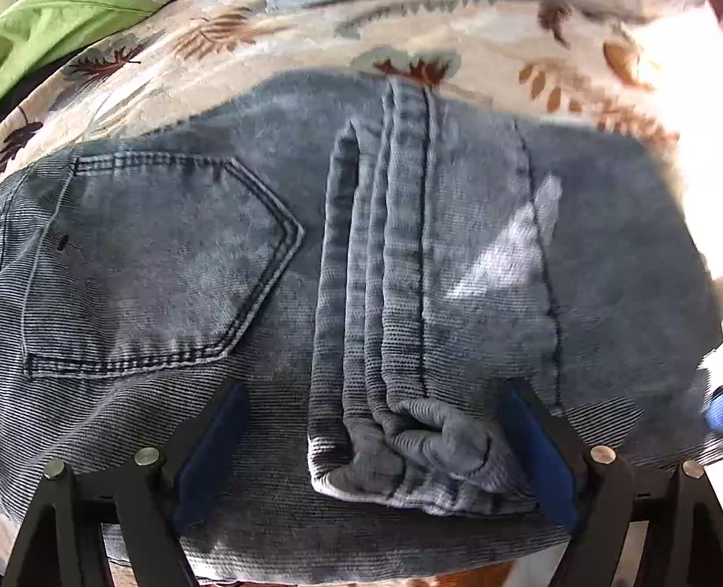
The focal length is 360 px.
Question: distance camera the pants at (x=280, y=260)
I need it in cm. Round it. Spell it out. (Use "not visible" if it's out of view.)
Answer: fourteen centimetres

